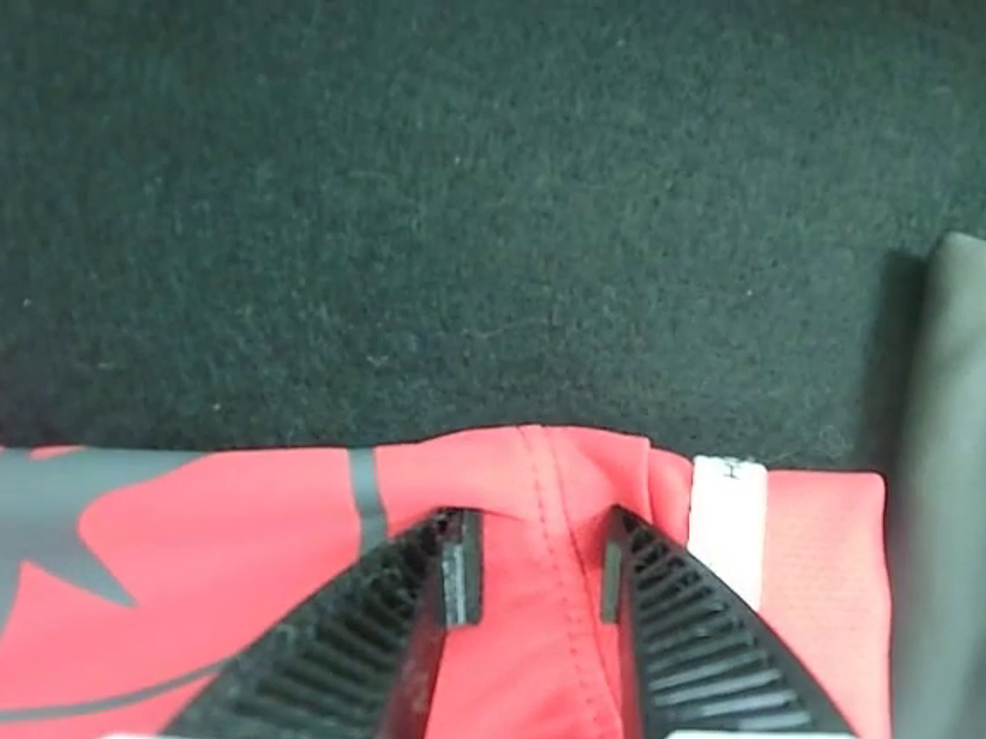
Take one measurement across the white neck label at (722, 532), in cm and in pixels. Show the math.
Physical size ≈ 1.2 cm
Endpoints: (690, 531), (764, 534)
Size in the image = √((764 − 690)² + (534 − 531)²) = 74 px
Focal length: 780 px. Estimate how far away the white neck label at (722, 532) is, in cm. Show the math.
Depth = focal length × physical size / size in the image = 780 × 1.2 / 74 = 12.6 cm
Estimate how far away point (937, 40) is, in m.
0.125
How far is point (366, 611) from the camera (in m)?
0.101
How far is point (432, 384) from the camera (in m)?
0.127
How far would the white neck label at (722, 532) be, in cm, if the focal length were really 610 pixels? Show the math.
Depth = focal length × physical size / size in the image = 610 × 1.2 / 74 = 9.9 cm
